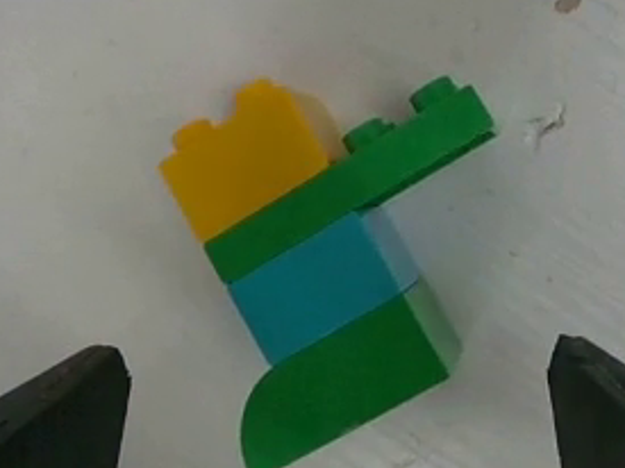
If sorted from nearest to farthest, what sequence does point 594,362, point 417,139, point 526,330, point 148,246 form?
point 594,362, point 417,139, point 526,330, point 148,246

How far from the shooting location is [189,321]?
22.0 centimetres

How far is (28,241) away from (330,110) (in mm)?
84

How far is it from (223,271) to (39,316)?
2.74 inches

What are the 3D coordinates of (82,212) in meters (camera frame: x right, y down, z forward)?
(-0.056, -0.005, 0.225)

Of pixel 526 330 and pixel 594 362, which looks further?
pixel 526 330

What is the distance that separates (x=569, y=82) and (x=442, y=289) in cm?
5.4

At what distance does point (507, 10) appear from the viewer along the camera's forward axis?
0.197m

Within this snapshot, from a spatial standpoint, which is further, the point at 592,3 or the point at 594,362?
the point at 592,3

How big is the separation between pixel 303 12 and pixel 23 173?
0.266 feet

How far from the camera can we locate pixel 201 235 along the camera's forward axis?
0.606 feet

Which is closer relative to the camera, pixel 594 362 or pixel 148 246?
pixel 594 362

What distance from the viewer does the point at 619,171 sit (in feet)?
0.635

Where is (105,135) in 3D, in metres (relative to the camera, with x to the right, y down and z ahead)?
(-0.050, -0.024, 0.222)

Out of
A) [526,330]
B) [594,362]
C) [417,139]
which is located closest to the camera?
[594,362]

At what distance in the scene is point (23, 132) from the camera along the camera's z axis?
0.227 meters

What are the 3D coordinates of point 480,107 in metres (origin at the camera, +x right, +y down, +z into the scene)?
(0.032, -0.024, 0.170)

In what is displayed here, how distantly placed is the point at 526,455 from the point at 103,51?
139mm

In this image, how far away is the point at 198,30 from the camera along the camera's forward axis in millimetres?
214

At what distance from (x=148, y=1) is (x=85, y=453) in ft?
0.403

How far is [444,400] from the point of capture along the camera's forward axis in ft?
0.678

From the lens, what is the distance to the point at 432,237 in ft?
0.671

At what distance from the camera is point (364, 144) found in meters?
0.178
